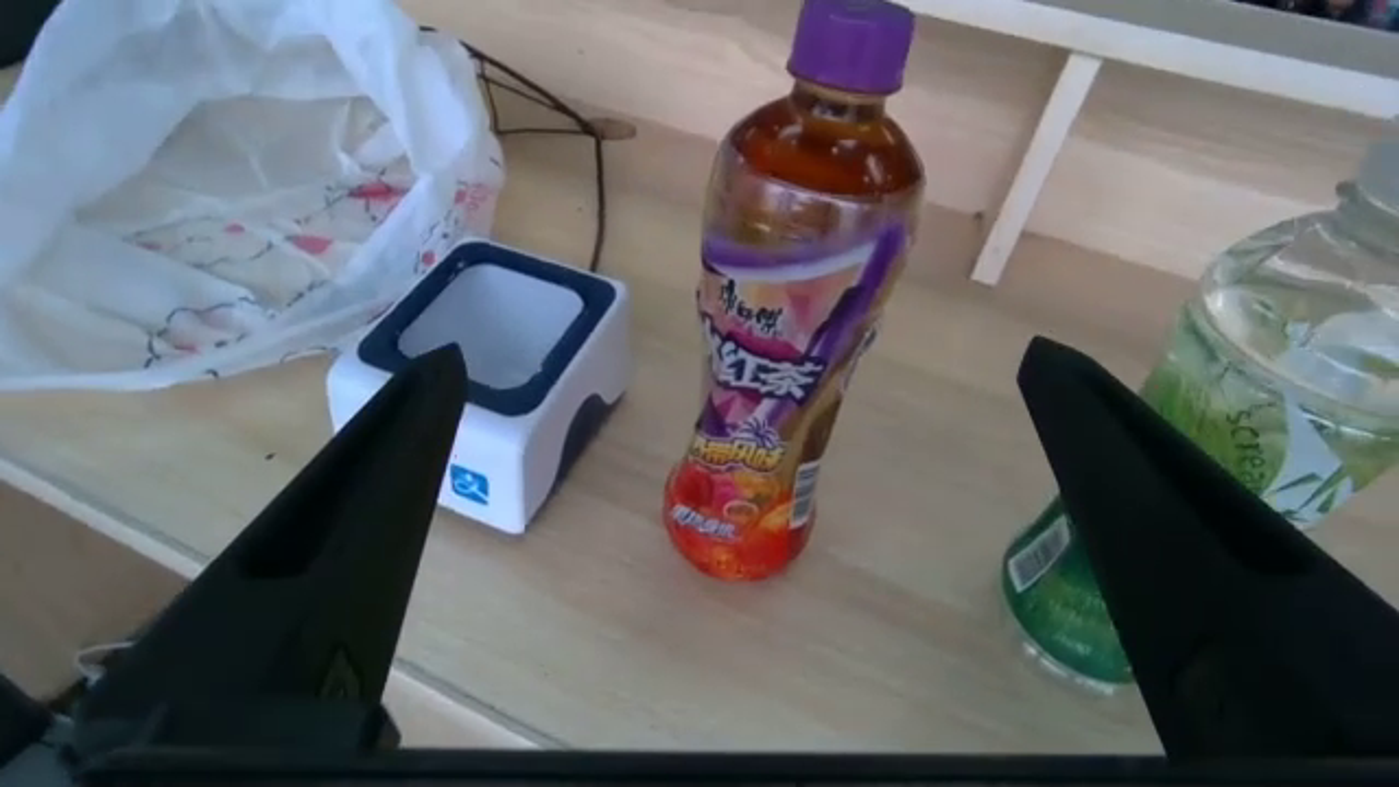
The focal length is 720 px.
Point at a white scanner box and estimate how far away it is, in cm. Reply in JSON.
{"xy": [486, 377], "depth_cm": 30.3}
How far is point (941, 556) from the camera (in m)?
0.332
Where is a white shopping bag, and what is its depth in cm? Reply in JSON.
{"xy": [208, 186], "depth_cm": 50.3}
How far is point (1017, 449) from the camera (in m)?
0.389
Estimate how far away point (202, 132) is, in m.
0.520
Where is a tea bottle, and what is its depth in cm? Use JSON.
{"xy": [790, 307], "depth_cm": 20.5}
